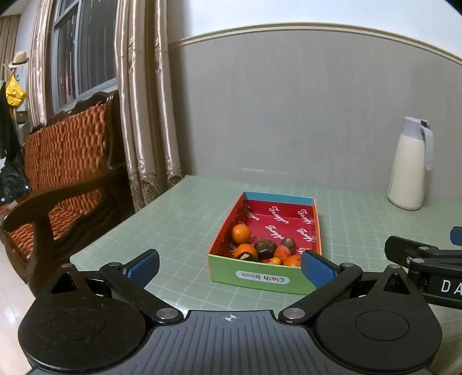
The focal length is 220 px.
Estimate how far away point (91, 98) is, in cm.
84.2
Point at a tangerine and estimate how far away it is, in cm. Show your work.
Position in the image: (241, 234)
Opposite edges: (231, 234), (251, 234)
Apparent span = 251 - 231 = 20 px
Real span ≈ 3.9 cm
Depth = focal length × real span / apparent span = 220 × 3.9 / 20 = 42.9 cm
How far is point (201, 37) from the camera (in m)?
0.638
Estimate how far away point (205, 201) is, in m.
0.611
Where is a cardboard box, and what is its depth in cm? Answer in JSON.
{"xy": [273, 216], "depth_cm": 51.2}
